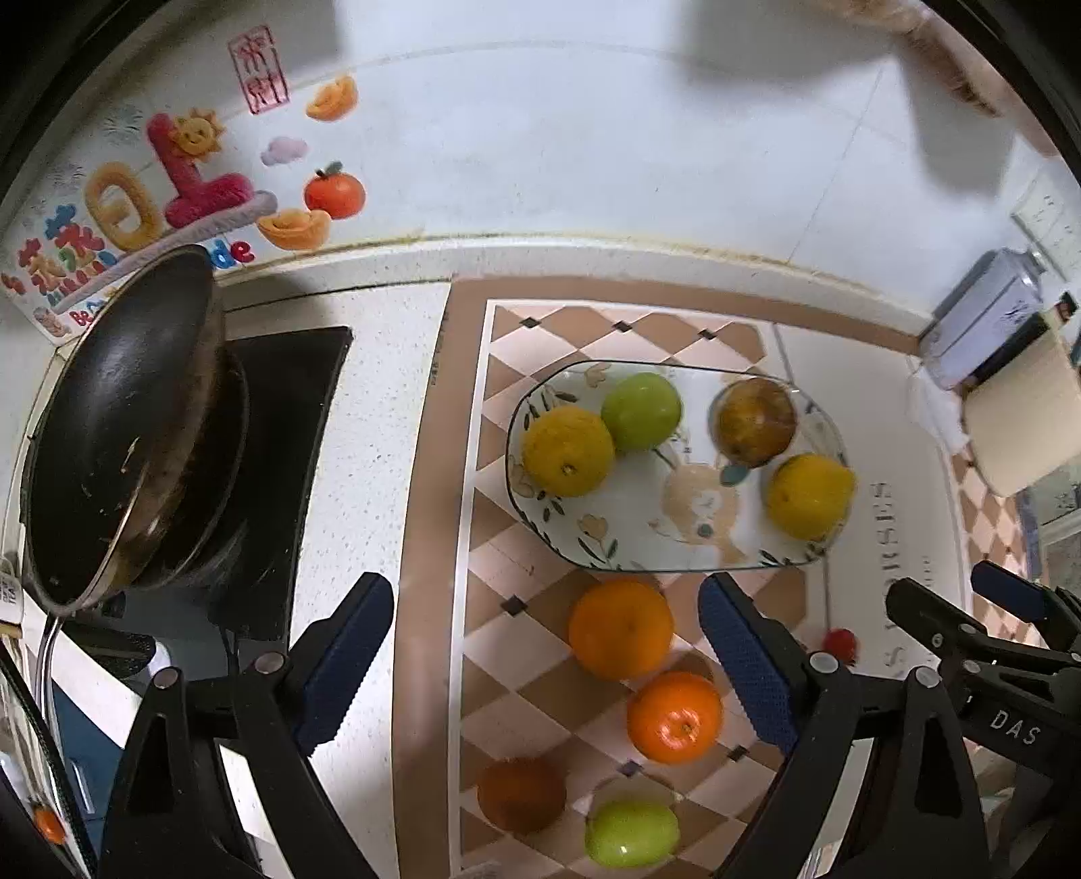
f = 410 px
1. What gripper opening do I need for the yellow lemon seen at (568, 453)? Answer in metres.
0.055 m.
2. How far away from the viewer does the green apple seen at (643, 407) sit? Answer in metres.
0.263 m.
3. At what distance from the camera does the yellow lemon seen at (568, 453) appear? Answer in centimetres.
24.0 cm.
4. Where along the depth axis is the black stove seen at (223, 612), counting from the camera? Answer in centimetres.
24.8 cm.
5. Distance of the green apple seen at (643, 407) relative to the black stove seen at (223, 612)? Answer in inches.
14.4 in.
